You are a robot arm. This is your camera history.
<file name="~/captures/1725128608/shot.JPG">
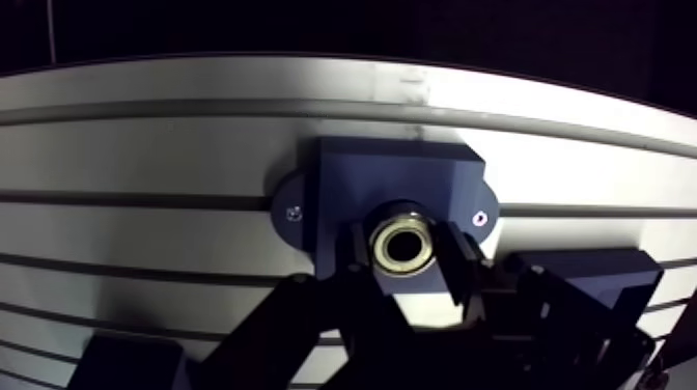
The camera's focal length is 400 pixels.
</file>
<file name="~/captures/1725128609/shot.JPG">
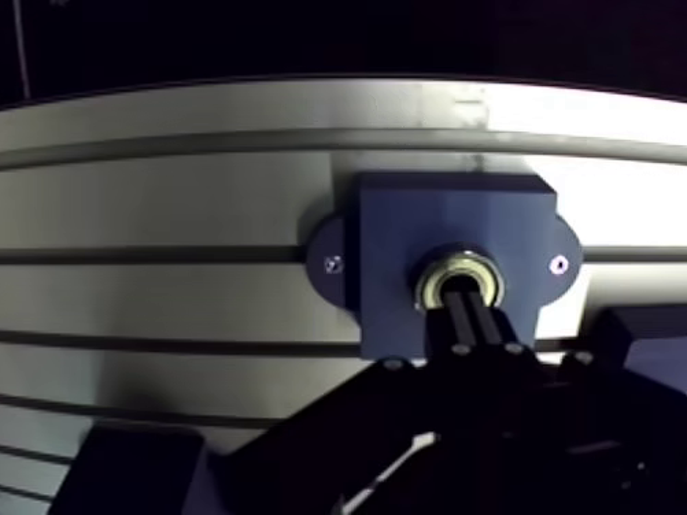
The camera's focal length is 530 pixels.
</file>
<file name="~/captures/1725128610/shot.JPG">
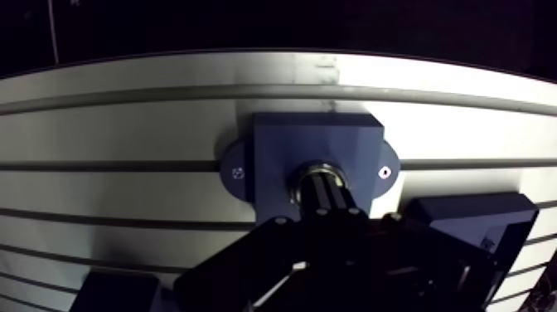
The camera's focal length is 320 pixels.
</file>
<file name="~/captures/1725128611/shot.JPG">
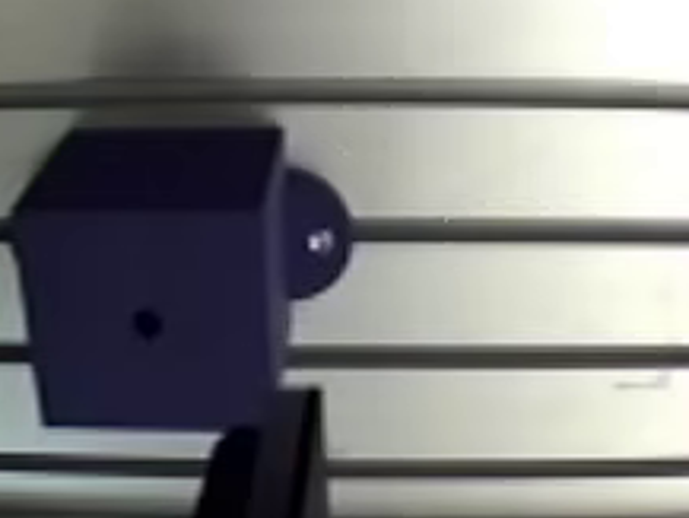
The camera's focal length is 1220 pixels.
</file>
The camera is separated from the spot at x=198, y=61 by 16 inches.
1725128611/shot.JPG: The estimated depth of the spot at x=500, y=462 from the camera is 18 inches.
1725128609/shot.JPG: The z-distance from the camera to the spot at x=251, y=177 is 8 inches.
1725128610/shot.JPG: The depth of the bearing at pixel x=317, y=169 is 7 inches.
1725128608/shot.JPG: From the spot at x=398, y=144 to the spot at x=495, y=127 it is 2 inches.
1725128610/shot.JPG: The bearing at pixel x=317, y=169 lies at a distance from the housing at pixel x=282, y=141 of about 1 inch.
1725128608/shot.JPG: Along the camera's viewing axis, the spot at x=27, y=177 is 7 inches out.
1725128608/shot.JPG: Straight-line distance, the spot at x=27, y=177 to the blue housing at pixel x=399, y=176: 8 inches.
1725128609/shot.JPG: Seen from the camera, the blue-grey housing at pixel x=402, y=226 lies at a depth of 8 inches.
